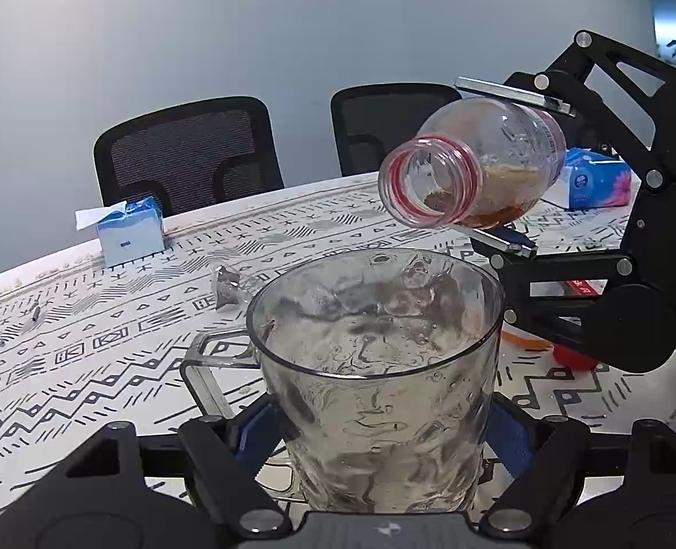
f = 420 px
[INFO] depth order pixel (215,17) vs the patterned tablecloth located at (71,369) - farther: pixel (215,17)
[INFO] nearest pick (pixel (50,188), pixel (403,487)): pixel (403,487)
[INFO] pixel (332,11) z distance from camera (meters): 1.6
